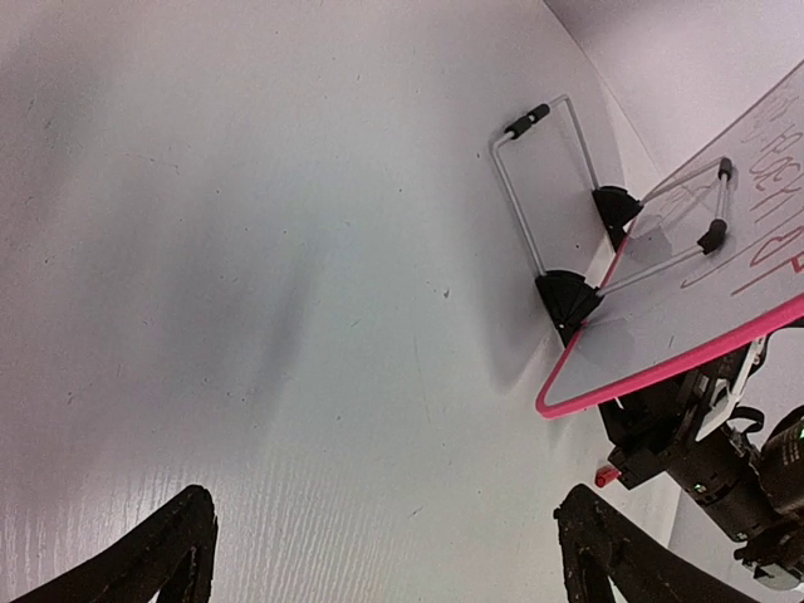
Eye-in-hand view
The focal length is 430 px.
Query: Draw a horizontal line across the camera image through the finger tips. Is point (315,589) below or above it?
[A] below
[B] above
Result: [A] below
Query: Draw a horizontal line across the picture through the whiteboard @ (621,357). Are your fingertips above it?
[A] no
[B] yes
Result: [A] no
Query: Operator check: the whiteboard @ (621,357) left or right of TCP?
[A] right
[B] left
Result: [A] right
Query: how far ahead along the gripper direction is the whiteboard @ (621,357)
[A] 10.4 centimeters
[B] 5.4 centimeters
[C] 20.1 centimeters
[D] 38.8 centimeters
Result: [A] 10.4 centimeters
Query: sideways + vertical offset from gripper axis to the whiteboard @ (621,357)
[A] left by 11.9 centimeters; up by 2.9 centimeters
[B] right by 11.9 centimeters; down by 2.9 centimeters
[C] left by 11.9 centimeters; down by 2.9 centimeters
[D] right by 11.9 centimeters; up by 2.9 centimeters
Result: [B] right by 11.9 centimeters; down by 2.9 centimeters
